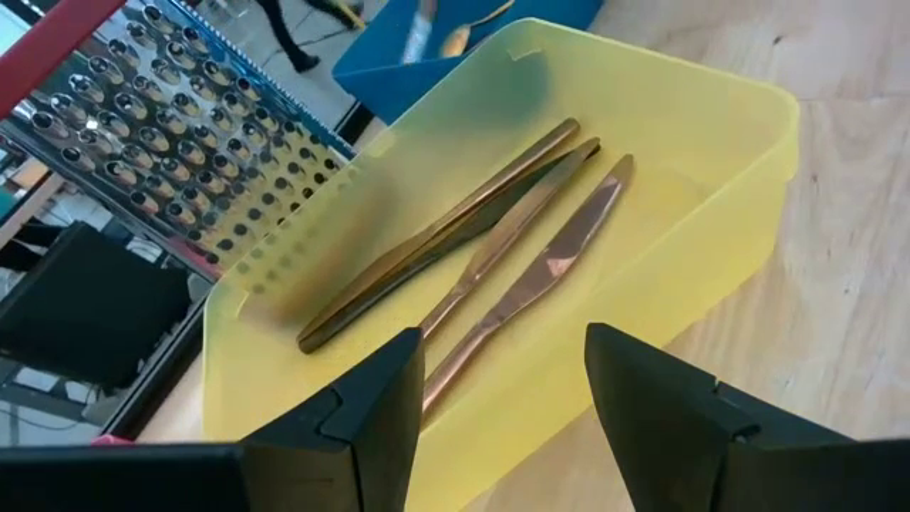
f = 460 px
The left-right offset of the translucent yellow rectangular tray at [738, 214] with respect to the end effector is 79 mm to the right.
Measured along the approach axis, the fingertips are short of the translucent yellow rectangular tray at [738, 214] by 46 mm.
